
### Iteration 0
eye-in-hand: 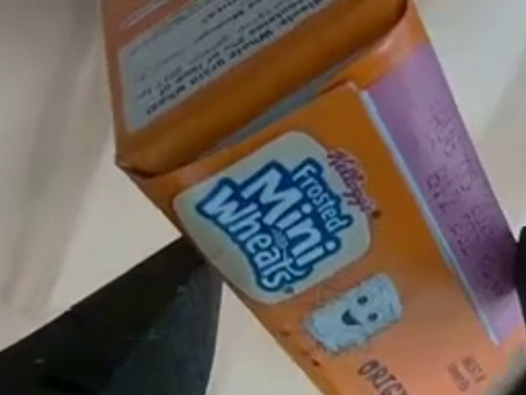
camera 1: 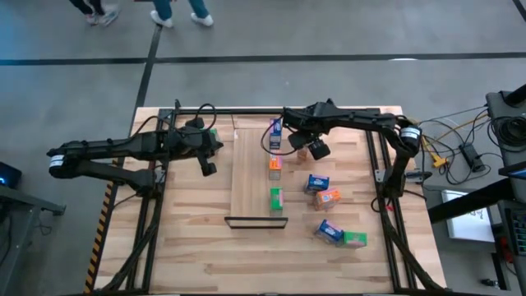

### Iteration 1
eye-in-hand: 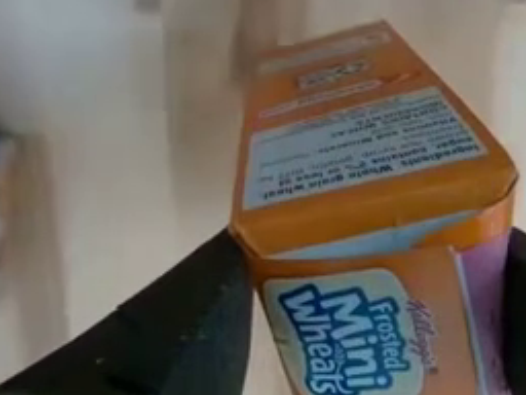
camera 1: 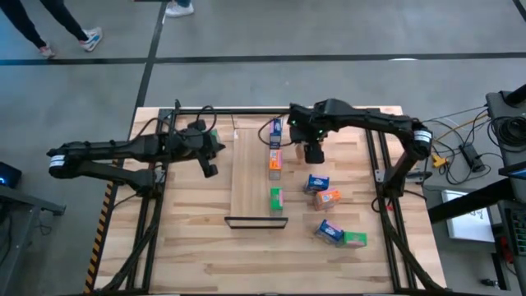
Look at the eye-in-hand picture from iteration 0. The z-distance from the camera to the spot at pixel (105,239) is 23.7 centimetres.
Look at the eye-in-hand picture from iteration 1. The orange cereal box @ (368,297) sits 9.2 centimetres from the camera.
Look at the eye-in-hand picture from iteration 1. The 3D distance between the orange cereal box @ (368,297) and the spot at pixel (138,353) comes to 3.4 centimetres.
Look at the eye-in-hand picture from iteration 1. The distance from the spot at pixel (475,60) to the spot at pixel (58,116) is 16.5 centimetres.
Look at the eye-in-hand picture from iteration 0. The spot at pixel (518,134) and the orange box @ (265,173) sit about 18.5 centimetres from each other.
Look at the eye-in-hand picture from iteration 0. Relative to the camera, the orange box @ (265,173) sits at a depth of 8.6 centimetres.
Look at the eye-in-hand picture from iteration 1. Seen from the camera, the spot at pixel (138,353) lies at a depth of 7.0 centimetres.
